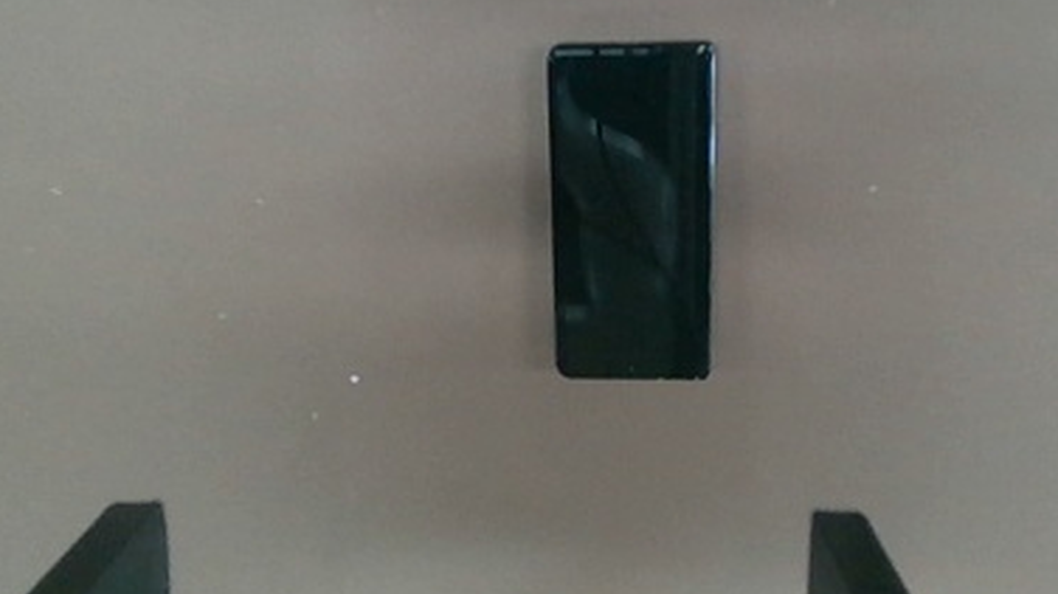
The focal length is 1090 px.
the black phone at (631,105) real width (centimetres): 7
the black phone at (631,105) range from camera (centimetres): 47
